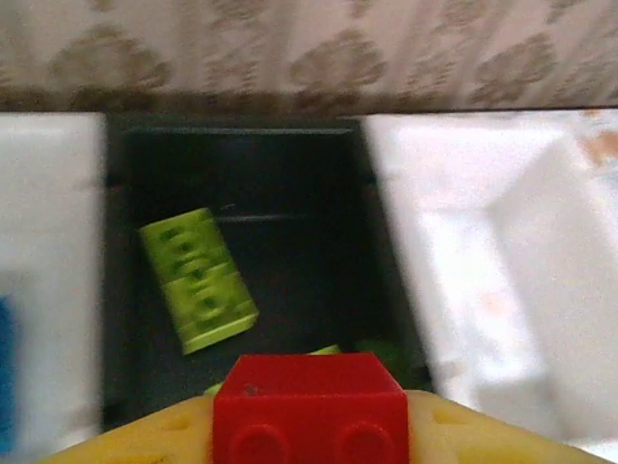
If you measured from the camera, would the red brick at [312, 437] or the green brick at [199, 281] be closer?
It's the red brick.
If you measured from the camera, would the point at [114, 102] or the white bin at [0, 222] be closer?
It's the white bin at [0, 222].
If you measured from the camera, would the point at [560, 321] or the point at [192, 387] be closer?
It's the point at [192, 387].
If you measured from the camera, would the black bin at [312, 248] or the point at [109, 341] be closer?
It's the point at [109, 341].
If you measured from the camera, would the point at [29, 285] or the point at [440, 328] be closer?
It's the point at [440, 328].
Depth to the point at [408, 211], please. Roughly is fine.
About 224 mm.
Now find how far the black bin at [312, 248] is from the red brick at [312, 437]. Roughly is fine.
About 217 mm, straight-line.
